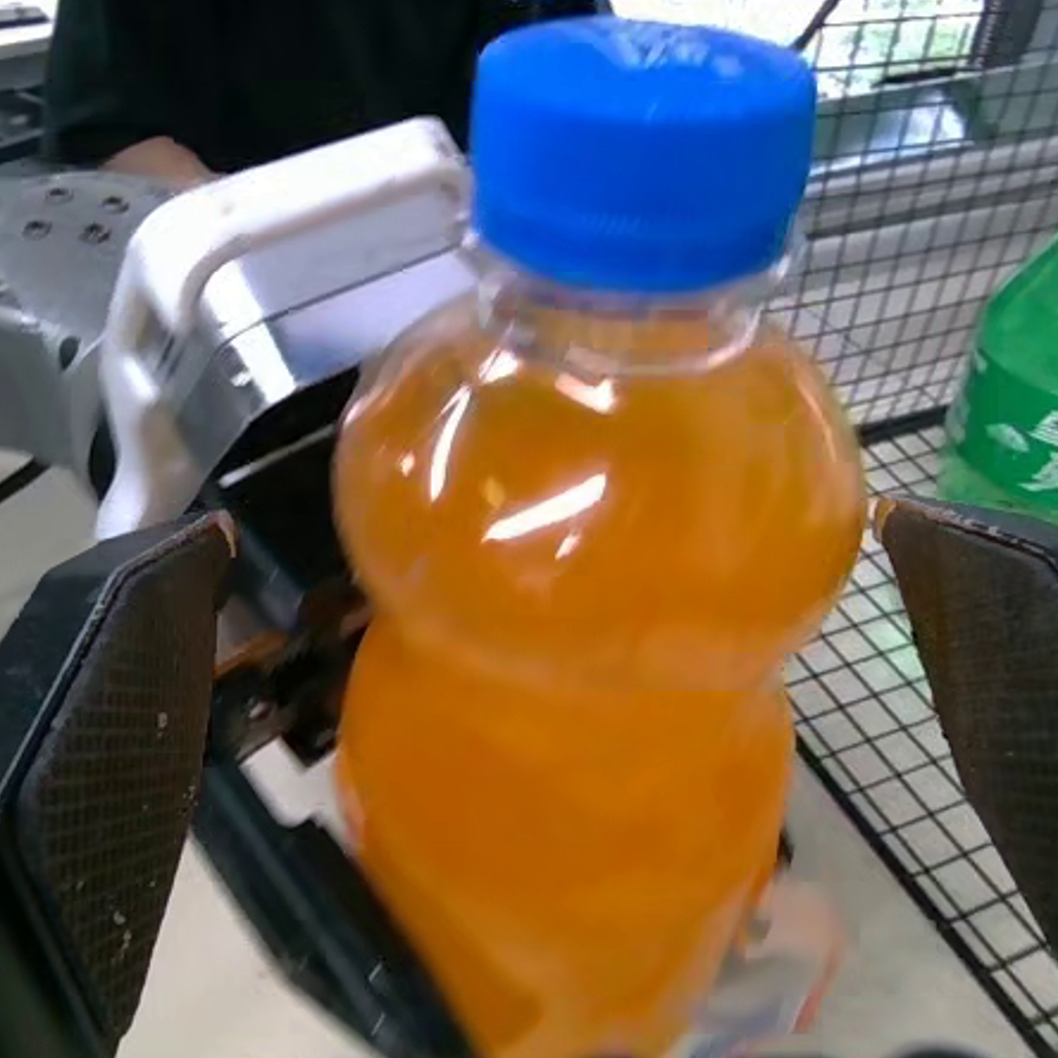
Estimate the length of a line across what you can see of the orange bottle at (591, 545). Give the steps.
Actual size ≈ 5.1 cm
Endpoints: (349, 547), (857, 543)
Size in the image = √((857 - 349)² + (547 - 543)²) = 508 px
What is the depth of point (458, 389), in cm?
9.0
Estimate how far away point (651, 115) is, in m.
0.064
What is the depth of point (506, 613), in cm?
8.8
